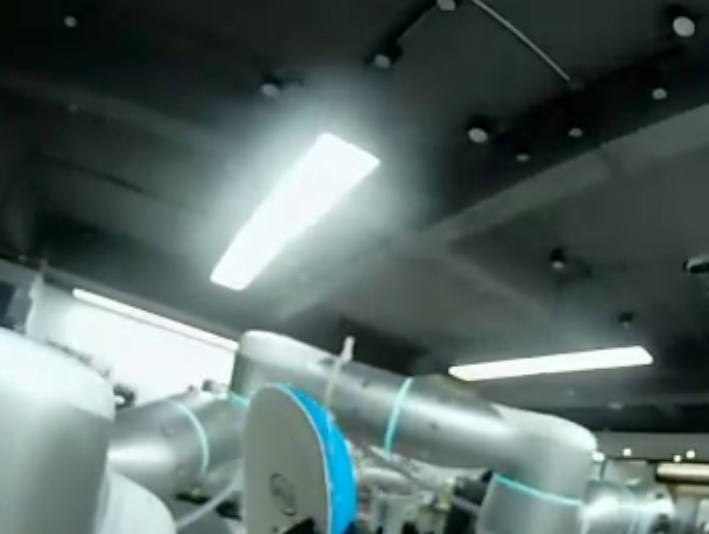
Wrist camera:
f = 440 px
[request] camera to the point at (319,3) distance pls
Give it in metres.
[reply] Around 1.85m
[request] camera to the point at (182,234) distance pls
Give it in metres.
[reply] Around 3.85m
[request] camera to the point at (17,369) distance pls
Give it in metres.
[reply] Around 0.11m
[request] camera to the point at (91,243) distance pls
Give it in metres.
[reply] Around 4.19m
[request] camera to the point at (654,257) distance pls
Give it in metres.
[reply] Around 2.67m
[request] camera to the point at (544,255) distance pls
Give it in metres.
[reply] Around 3.06m
